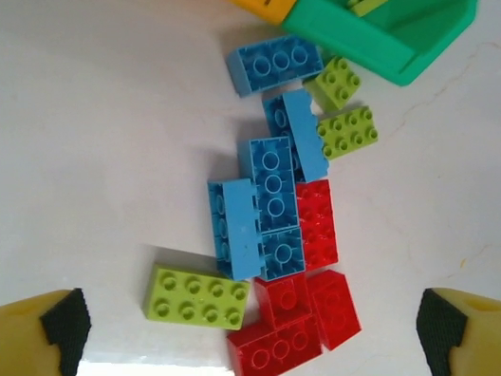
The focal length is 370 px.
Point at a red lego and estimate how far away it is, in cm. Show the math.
Pixel: (333, 307)
Edge pixels: (321, 272), (344, 342)
Size in pixels = √((344 - 321)² + (342 - 272)²) = 74 px
Physical size ≈ 5.3 cm
Distance from the camera = focal length · physical size / size in pixels = 370 · 5.3 / 74 = 26.5 cm
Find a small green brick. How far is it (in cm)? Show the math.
Pixel: (181, 297)
Edge pixels: (147, 290), (244, 310)
Size in pixels = √((244 - 147)² + (310 - 290)²) = 99 px
Physical size ≈ 6.5 cm
Distance from the camera = focal length · physical size / size in pixels = 370 · 6.5 / 99 = 24.3 cm
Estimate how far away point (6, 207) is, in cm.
21.0
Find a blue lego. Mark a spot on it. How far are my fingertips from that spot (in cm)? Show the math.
Where the fingertips would meet: pixel (250, 307), depth ≈ 9.4 cm
Blue lego: pixel (261, 66), depth ≈ 26.0 cm
Ahead = object depth - fingertip depth = 26.0 - 9.4 = 16.6 cm
Right of the fingertips ≈ 1.0 cm
Down from the fingertips ≈ -10.6 cm
Total distance = √(ahead² + right² + down²) = √(16.6² + 1.0² + (-10.6)²) = 19.7 cm
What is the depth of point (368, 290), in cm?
31.6
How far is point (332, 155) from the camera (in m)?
0.287
